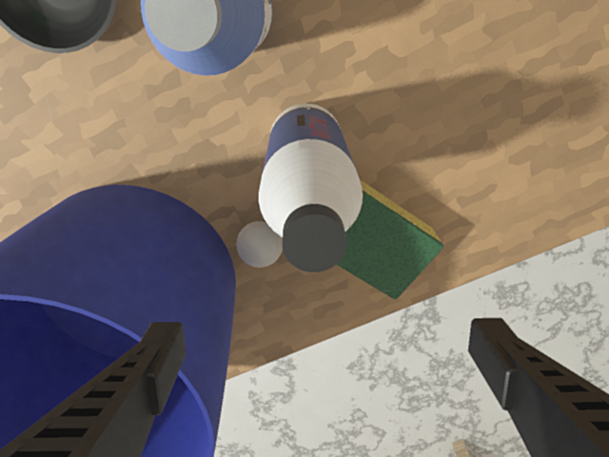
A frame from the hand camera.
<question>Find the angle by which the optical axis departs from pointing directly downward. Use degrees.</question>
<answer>~25°</answer>
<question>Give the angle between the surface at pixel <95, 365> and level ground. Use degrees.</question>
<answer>~86°</answer>
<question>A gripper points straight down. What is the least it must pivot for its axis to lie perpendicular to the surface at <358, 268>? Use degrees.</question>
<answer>~0°</answer>
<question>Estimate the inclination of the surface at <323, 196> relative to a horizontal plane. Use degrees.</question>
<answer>~66°</answer>
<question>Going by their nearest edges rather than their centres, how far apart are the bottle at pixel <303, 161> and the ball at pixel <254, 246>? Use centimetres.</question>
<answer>~4.5 cm</answer>
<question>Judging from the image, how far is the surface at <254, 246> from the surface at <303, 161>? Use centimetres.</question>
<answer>~15.1 cm</answer>
